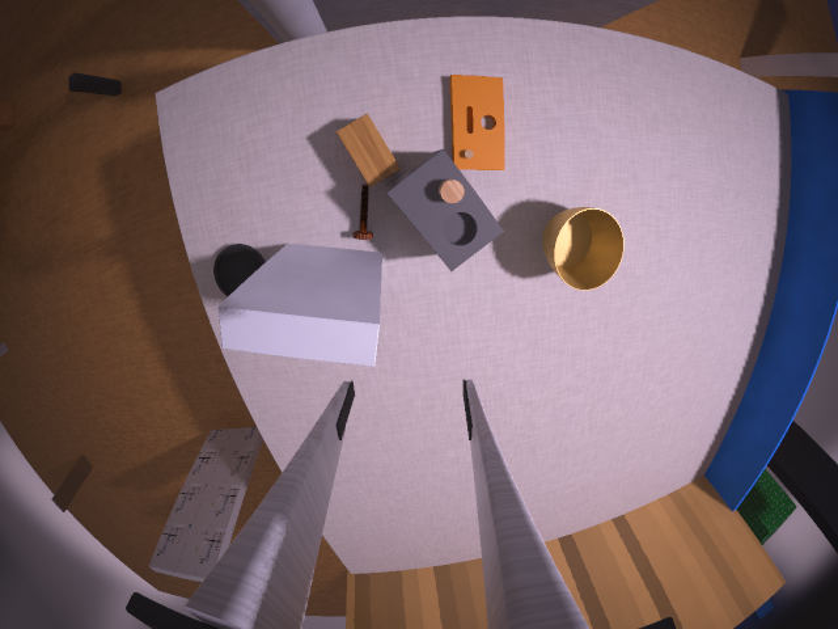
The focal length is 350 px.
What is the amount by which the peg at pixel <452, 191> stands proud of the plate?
about 1.4 cm
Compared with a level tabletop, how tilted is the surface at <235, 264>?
about 0°
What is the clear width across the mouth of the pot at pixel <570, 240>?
about 10.1 cm
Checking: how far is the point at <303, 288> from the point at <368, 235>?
about 14.1 cm
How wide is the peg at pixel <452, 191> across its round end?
about 2.3 cm
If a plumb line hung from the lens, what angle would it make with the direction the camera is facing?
about 25°
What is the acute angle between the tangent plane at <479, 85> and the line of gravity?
about 90°
